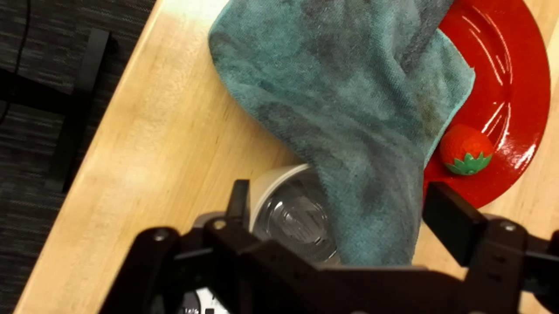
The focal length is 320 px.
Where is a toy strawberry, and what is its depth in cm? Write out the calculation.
Location: (467, 148)
Endpoints: (454, 173), (475, 129)
Span in pixels = sqrt((475 - 454)**2 + (173 - 129)**2) = 49 px
Physical span ~ 4.5 cm
Depth = focal length * physical span / span in pixels = 320 * 4.5 / 49 = 29.4 cm
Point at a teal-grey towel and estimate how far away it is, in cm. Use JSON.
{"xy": [332, 87], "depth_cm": 28.3}
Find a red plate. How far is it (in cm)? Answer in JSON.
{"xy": [519, 96], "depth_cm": 32.9}
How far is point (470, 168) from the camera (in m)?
0.300
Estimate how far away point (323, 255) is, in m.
0.246
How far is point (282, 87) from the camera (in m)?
0.273
